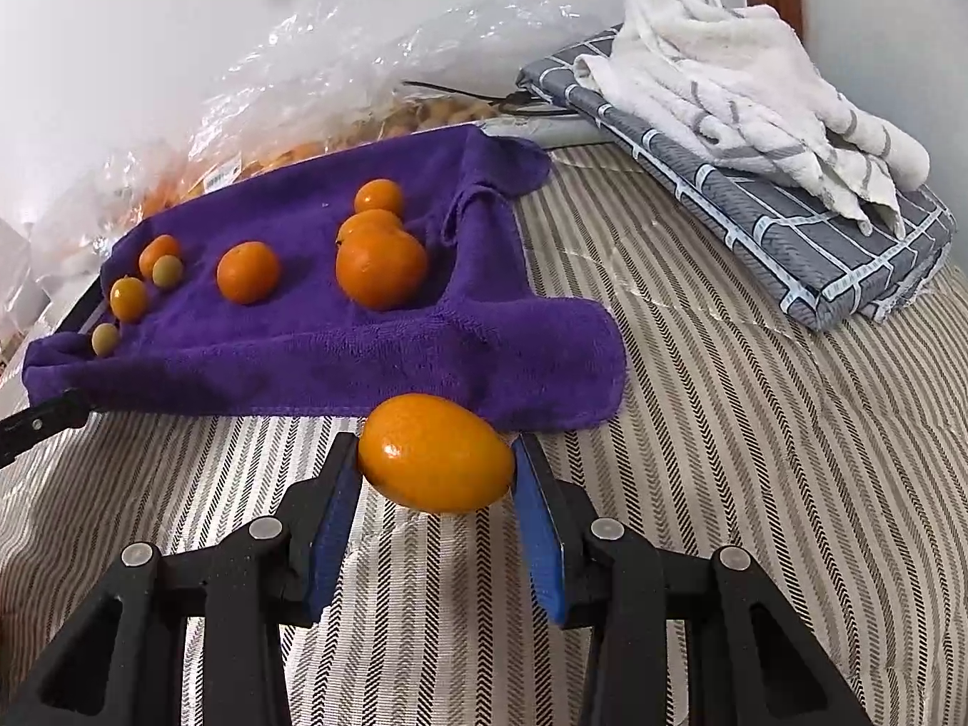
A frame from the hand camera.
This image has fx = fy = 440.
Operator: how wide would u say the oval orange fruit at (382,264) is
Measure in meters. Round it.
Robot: 0.04 meters
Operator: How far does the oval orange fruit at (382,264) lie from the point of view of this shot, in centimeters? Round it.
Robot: 19 centimeters
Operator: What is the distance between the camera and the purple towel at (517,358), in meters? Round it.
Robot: 0.14 meters
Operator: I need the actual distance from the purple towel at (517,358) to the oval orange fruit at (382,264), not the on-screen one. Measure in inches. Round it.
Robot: 3 inches
